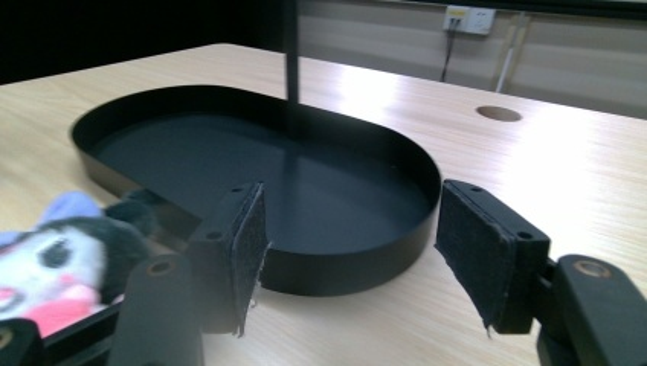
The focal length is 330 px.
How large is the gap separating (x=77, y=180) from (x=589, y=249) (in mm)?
347

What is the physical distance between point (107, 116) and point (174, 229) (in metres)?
0.17

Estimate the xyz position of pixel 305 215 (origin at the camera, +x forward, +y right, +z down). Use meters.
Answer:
(0.214, -0.010, 0.021)

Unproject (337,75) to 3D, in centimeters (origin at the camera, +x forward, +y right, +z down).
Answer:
(52.4, 2.5, -17.2)

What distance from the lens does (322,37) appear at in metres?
1.61

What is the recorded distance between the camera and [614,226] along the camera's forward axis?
21.7 cm

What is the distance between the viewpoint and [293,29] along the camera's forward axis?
0.25 m

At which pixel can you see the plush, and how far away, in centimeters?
(52,264), 11.5 centimeters

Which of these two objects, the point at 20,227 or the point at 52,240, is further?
the point at 20,227

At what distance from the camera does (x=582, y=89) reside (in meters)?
1.11

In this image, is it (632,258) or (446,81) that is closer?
(632,258)

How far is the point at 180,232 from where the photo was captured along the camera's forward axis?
0.604ft

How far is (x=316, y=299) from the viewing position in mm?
162

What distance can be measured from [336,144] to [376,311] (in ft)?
0.54

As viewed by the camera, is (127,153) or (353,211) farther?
(127,153)

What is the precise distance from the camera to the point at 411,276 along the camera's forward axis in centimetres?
17.6

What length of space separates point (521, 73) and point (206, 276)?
56.05 inches

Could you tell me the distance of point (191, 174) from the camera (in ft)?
0.83
